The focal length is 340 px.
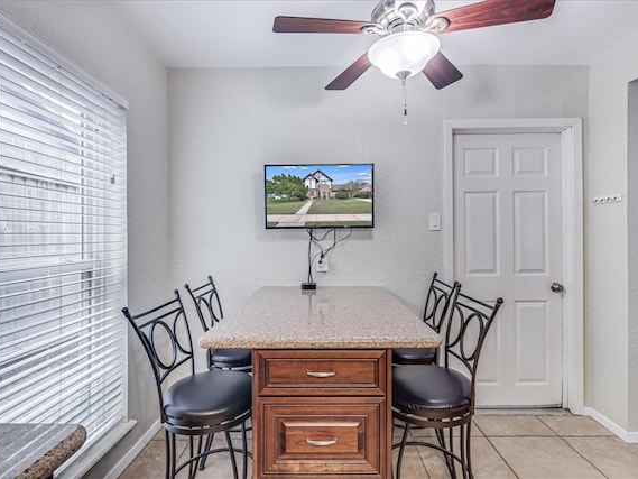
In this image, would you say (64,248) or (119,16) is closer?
(64,248)

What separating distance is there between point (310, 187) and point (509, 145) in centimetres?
146

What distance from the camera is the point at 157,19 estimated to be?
1921mm

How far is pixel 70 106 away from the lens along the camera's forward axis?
1552 mm

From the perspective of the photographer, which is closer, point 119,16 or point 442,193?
point 119,16

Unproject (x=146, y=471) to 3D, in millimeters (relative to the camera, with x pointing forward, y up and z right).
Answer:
(1860, -1238, -919)

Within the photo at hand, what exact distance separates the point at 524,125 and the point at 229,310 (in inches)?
96.1

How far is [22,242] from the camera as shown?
4.29 feet

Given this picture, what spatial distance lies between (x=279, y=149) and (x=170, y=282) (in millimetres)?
1217

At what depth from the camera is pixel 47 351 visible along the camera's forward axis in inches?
55.6

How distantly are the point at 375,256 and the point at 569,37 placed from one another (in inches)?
69.9

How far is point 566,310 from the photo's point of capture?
241cm

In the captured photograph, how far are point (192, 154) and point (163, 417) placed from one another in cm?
173

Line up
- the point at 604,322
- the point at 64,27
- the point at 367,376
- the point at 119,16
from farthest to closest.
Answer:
the point at 604,322, the point at 119,16, the point at 64,27, the point at 367,376

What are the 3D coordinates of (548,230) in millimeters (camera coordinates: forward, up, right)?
(2427, 64, 1644)

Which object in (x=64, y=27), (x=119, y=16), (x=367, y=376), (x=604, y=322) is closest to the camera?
(x=367, y=376)

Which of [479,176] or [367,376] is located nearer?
[367,376]

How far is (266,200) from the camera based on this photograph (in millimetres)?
2358

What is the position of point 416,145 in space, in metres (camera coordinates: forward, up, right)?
(2.42, 0.66, 0.69)

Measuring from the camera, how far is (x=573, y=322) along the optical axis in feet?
7.76

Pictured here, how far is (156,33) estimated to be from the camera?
2.05 meters

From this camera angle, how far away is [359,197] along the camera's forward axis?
2329 millimetres

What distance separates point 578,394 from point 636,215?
49.3 inches
